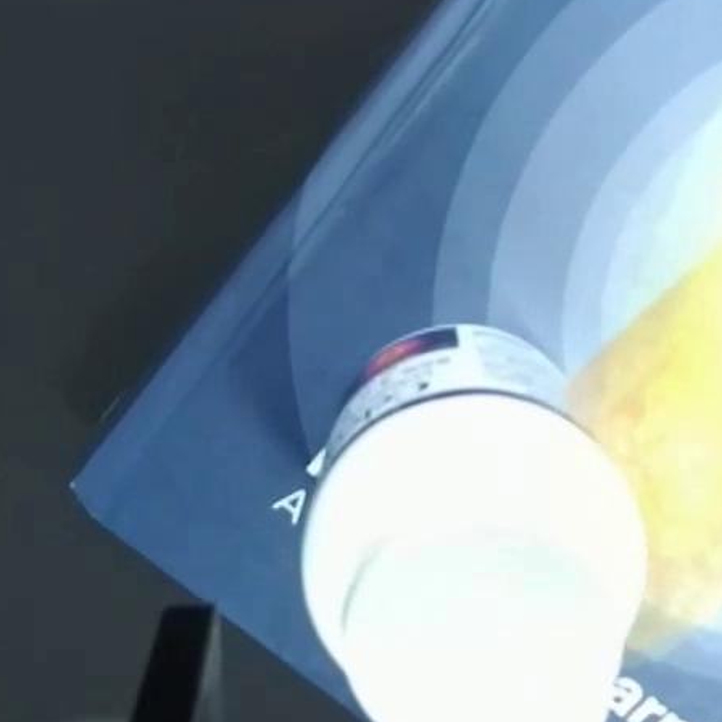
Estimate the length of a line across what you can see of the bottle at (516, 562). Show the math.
True size ≈ 5.5 cm
Endpoints: (311, 496), (641, 603)
Apparent size = √((641 - 311)² + (603 - 496)²) = 347 px
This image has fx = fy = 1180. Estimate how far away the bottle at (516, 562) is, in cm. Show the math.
Distance = focal length × true size / apparent size = 1180 × 5.5 / 347 = 18.7 cm
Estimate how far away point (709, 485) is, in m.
0.261
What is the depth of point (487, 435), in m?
0.185
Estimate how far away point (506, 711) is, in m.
0.175
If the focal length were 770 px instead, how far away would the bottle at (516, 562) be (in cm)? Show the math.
Distance = focal length × true size / apparent size = 770 × 5.5 / 347 = 12.2 cm
